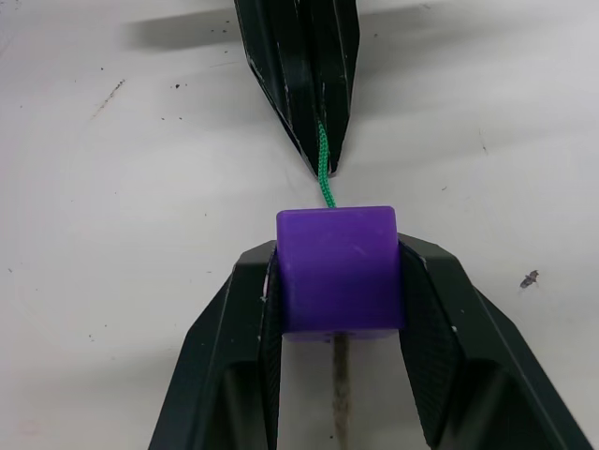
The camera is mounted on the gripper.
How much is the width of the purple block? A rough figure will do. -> ~3 cm
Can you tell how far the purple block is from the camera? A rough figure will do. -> ~8 cm
